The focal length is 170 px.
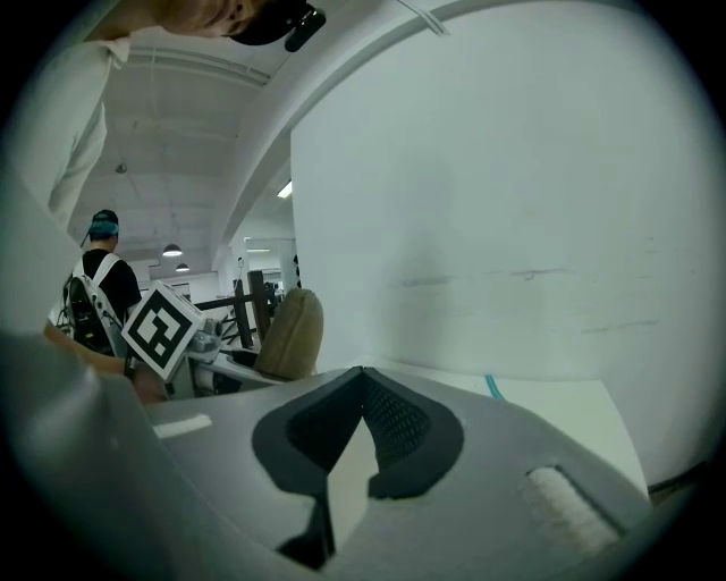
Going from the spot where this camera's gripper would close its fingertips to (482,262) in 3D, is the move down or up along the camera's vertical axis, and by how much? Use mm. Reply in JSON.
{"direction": "up", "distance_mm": 112}

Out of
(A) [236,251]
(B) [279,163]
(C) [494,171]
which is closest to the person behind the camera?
(C) [494,171]

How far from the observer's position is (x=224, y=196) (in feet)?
6.973

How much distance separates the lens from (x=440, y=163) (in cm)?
37.8

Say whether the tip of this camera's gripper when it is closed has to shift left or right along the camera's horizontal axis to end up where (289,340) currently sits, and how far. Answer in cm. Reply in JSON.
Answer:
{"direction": "left", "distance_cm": 6.8}

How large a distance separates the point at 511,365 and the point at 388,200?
1.902 ft

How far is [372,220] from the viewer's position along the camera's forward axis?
545 millimetres

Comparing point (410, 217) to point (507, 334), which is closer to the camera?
point (507, 334)

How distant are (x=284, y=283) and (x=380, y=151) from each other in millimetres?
4210

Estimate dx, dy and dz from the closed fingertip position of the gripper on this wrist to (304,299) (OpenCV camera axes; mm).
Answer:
(-56, -40, 69)

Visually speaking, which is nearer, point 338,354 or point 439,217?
point 439,217

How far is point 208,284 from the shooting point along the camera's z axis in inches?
171.99

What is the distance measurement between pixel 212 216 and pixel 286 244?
86.43 inches

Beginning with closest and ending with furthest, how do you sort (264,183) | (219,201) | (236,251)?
1. (264,183)
2. (219,201)
3. (236,251)

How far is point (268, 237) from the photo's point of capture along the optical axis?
3.665 m

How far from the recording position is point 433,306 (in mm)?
460

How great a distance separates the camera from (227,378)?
11.4 centimetres

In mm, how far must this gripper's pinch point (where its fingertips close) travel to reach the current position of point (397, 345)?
486

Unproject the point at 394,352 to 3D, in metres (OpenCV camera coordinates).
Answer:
(0.103, 0.226, 0.569)

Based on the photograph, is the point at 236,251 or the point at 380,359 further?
the point at 236,251

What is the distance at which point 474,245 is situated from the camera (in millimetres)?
369

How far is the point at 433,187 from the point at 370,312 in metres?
0.444

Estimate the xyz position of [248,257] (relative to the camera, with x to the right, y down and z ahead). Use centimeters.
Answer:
(-290.9, -75.9, 382.5)

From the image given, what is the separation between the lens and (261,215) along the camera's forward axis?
3461 mm

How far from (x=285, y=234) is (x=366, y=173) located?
3942 millimetres

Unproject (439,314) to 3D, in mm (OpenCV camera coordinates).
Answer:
(209, 77, 452)

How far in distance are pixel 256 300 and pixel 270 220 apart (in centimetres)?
281.5
